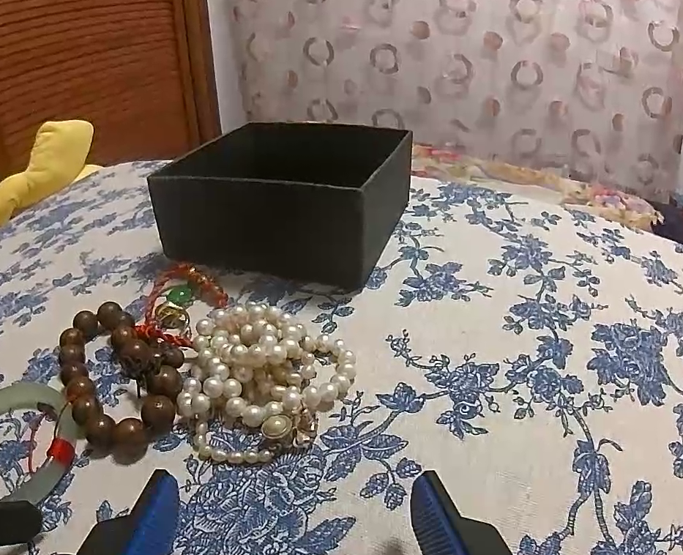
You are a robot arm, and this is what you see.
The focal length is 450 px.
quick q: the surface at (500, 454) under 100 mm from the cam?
No
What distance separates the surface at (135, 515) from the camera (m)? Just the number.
0.082
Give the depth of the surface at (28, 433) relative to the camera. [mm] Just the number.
151
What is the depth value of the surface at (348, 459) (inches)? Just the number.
5.8
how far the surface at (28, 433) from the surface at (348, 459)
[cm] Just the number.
13.7
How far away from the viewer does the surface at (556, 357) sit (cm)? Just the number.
19.3
